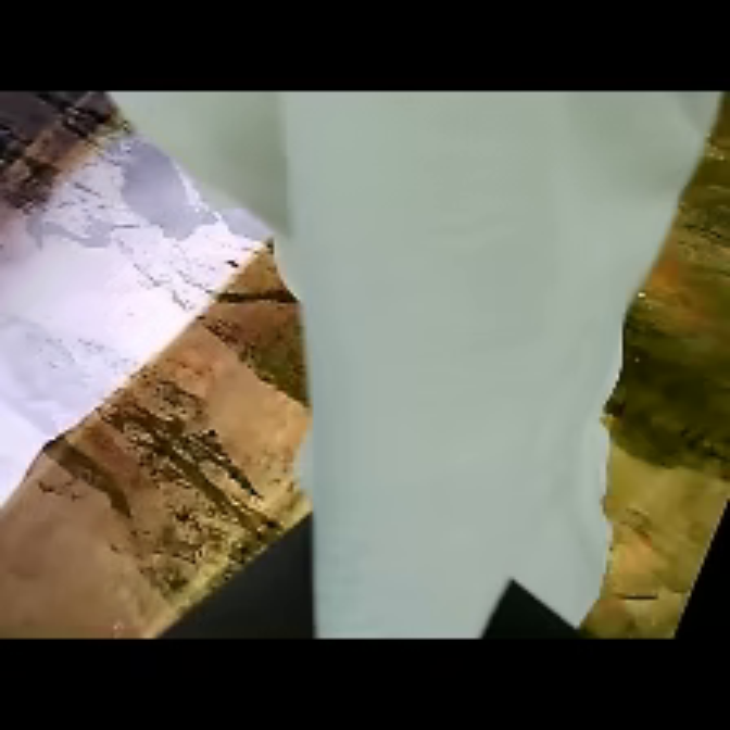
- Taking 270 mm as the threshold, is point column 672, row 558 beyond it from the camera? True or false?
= true
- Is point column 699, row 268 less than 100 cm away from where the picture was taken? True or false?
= true
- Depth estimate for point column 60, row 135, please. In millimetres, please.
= 565
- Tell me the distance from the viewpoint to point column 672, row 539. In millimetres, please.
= 463
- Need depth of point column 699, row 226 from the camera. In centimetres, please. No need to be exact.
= 47
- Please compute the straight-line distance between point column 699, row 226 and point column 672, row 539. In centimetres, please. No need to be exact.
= 19
